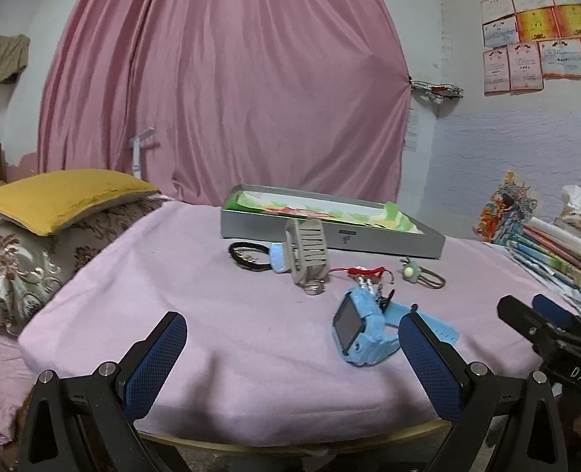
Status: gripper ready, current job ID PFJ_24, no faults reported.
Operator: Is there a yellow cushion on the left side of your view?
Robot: Yes, there is.
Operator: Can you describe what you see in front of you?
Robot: I see a table covered with a pale pink cloth, holding a grey tray and several small items such as cords and blue and grey objects. A long pink curtain hangs behind it, with a yellow cushion on the left and papers on the wall at the right. Dark gripper fingers are visible along the bottom edge.
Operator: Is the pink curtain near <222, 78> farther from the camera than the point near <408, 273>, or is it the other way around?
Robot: I'd go with the pink curtain.
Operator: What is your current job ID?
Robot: PFJ_24
